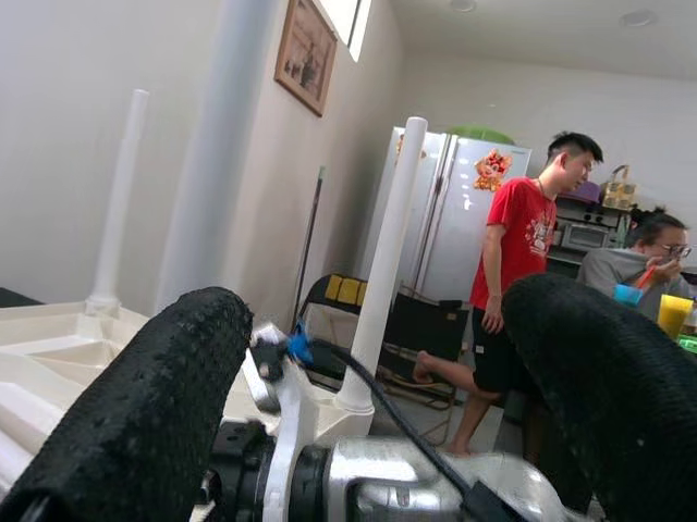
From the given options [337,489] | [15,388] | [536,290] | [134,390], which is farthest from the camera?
[15,388]

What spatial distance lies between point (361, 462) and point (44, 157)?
2.826 ft

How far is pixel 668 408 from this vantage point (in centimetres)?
6.1

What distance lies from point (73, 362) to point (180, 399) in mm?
594

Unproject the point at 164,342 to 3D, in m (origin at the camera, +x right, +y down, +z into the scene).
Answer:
(-0.030, 0.013, 0.071)

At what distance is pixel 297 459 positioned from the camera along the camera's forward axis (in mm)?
235

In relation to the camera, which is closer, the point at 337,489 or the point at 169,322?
the point at 169,322

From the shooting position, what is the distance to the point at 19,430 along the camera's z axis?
36.9cm

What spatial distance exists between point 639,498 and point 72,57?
1031mm

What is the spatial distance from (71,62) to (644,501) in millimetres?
1029

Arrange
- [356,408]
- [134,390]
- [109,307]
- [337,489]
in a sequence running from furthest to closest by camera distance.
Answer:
1. [109,307]
2. [356,408]
3. [337,489]
4. [134,390]

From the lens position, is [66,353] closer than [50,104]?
Yes

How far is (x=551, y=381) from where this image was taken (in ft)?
0.272

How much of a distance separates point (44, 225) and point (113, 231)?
206 millimetres

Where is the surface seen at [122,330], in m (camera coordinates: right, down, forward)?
(-0.347, 0.105, 0.664)

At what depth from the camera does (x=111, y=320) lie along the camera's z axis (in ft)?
2.186

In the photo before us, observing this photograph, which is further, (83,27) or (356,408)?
(83,27)

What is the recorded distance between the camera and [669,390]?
0.062 m

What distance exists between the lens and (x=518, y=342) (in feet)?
0.313

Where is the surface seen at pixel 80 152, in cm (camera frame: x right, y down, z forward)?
(-52.9, -20.8, 85.3)

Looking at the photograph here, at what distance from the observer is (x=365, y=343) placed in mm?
657

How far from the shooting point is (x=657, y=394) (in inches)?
2.46

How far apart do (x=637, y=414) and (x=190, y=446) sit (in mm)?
66
